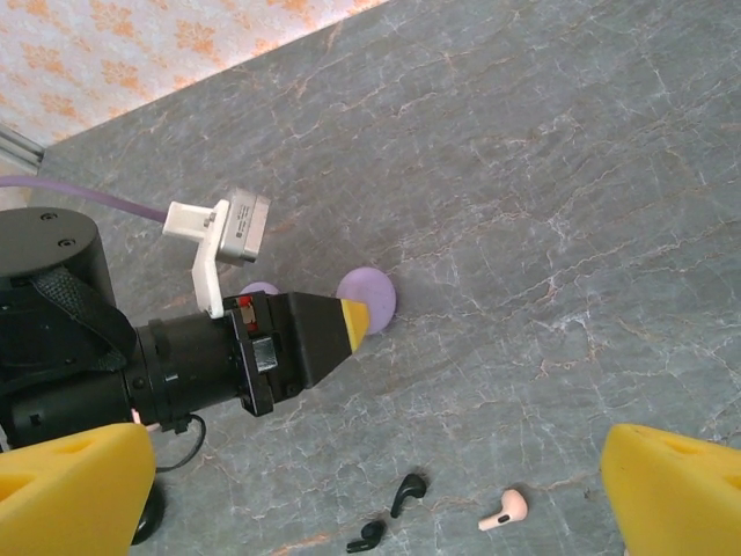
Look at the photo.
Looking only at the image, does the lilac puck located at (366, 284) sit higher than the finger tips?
Yes.
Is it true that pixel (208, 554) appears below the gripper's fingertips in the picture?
Yes.
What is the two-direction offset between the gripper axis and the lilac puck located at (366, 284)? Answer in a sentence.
Go 0.7 centimeters left and 8.8 centimeters down.
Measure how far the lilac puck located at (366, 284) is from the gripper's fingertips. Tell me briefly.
Close to 25.9 centimeters.
